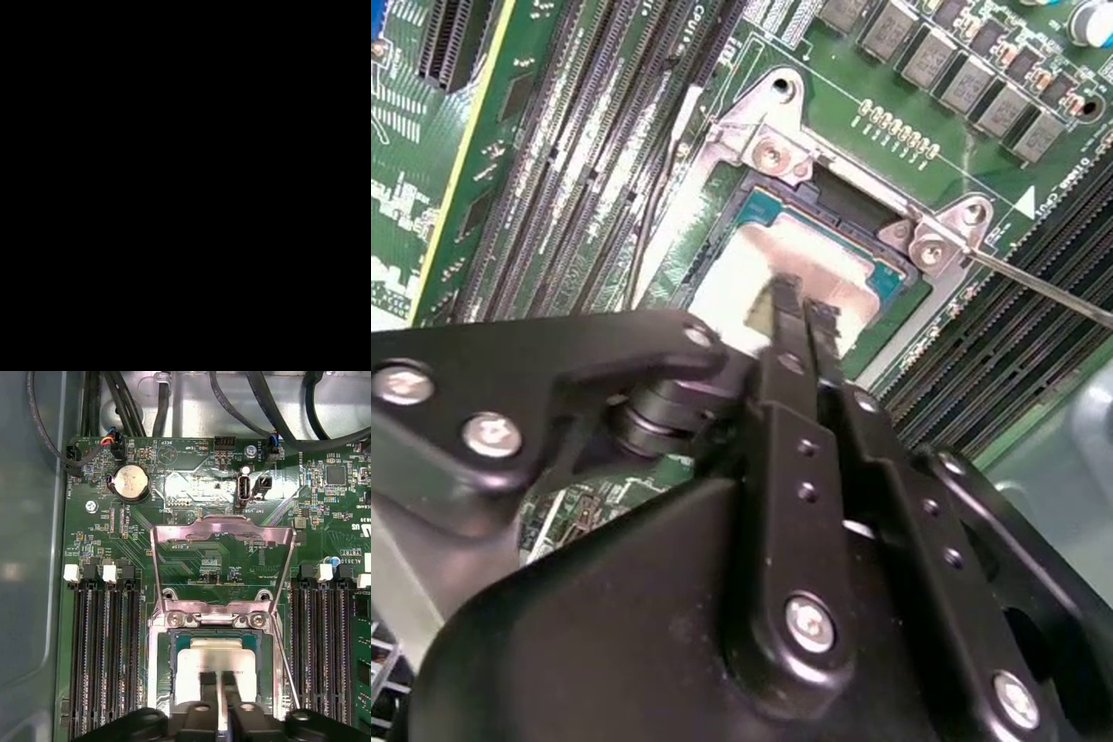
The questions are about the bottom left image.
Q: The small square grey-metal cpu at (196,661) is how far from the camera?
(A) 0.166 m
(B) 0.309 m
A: (A) 0.166 m
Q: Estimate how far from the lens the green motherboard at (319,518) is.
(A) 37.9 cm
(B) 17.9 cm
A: (B) 17.9 cm
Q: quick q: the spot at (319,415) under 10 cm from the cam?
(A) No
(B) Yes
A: (A) No
